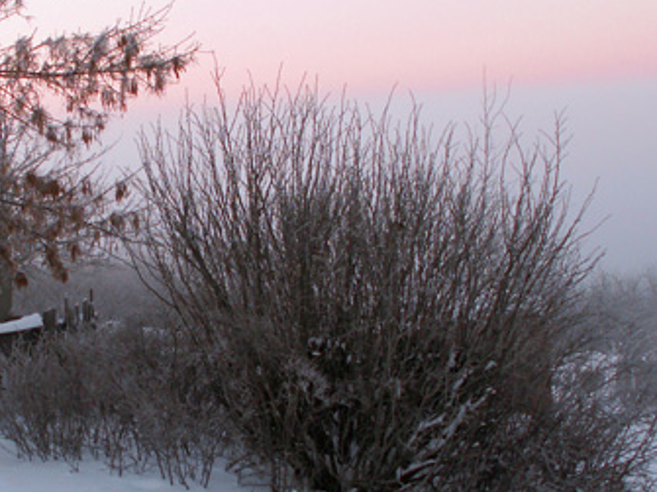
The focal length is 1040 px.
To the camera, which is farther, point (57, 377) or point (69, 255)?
point (69, 255)

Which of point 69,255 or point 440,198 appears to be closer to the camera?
point 440,198

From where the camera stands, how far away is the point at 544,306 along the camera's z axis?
8.14m

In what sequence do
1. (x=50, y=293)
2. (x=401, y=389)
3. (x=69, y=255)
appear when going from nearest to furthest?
(x=401, y=389), (x=69, y=255), (x=50, y=293)

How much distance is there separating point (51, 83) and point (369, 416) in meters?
4.46

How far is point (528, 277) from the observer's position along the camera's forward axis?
7.94 m

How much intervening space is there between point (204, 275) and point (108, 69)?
276cm

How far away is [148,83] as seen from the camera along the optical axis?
972 centimetres

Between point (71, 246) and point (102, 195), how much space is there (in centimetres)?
60

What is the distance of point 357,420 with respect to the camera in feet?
25.5

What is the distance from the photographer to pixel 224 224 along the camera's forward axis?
7864 millimetres

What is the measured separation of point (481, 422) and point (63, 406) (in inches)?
133

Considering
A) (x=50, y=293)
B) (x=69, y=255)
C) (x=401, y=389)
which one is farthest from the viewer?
(x=50, y=293)

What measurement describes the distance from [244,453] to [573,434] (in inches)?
99.2

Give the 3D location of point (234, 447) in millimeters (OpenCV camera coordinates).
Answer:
(-740, 1594, 8156)

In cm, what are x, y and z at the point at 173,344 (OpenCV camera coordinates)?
(-125, 80, 836)

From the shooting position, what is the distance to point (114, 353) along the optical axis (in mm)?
8668

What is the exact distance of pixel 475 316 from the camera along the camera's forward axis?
25.8ft

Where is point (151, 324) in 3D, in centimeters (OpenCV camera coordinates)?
(-151, 67, 880)

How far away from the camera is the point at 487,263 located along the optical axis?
7.90 m

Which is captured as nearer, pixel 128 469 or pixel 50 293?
pixel 128 469

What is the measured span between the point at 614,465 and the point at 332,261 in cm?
276

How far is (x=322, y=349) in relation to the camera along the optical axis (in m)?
7.65
